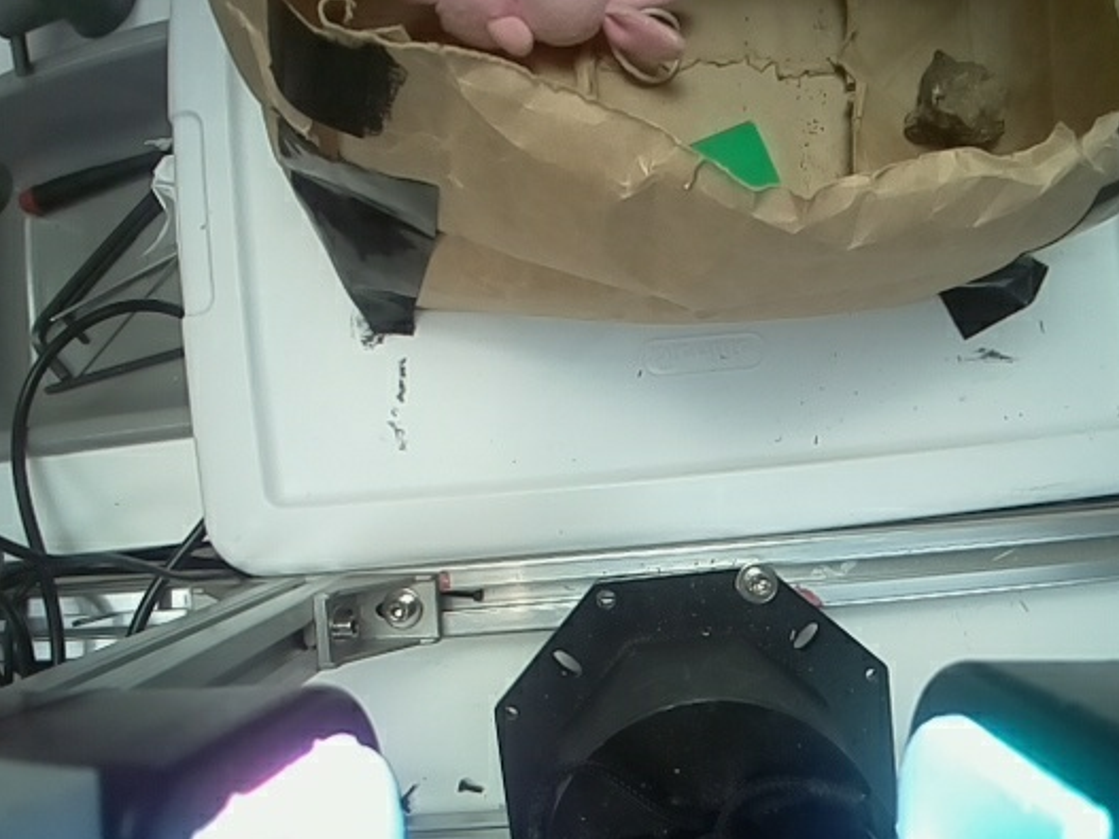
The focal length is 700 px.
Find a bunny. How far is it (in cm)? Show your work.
Pixel: (534, 1)
Opposite edges: (404, 0), (675, 19)
Span in pixels = √((675 − 404)² + (19 − 0)²) = 272 px
Real span ≈ 10.5 cm
Distance = focal length × real span ÷ span in pixels = 700 × 10.5 ÷ 272 = 27.0 cm
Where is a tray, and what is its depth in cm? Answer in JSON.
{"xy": [680, 421], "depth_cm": 28.7}
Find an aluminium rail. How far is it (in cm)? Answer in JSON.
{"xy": [536, 595], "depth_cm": 30.1}
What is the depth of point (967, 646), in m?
0.299
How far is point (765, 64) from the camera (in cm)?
28.2
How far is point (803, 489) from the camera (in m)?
0.286
